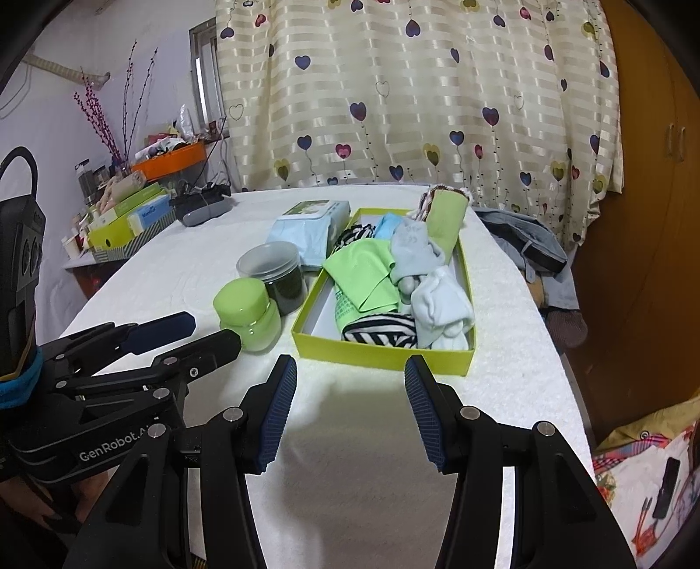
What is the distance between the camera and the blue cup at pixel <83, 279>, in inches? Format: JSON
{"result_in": null}
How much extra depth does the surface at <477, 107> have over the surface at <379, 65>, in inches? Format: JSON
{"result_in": 3.3}
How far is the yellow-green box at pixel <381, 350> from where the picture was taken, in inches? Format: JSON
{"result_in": 8.0}
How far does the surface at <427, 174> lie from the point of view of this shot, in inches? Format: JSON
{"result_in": 30.7}
